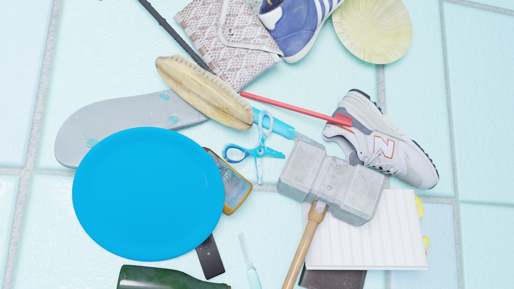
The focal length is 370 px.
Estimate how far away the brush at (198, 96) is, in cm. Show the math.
Edges: (157, 58), (252, 124)
True span across the view ~ 19.6 cm
Apparent span = sqrt((252 - 157)**2 + (124 - 58)**2) = 116 px
Distance = focal length * true span / apparent span = 370 * 19.6 / 116 = 62.5 cm
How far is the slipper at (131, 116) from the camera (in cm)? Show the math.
Edges: (55, 158), (195, 108)
True span across the view ~ 24.8 cm
Apparent span = sqrt((195 - 55)**2 + (158 - 108)**2) = 149 px
Distance = focal length * true span / apparent span = 370 * 24.8 / 149 = 61.6 cm
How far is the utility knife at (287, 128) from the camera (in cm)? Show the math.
Edges: (254, 115), (324, 149)
True span across the view ~ 14.6 cm
Apparent span = sqrt((324 - 254)**2 + (149 - 115)**2) = 78 px
Distance = focal length * true span / apparent span = 370 * 14.6 / 78 = 69.3 cm
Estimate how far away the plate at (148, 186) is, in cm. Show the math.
Edges: (72, 194), (224, 194)
True span across the view ~ 23.5 cm
Apparent span = 224 - 72 = 152 px
Distance = focal length * true span / apparent span = 370 * 23.5 / 152 = 57.2 cm
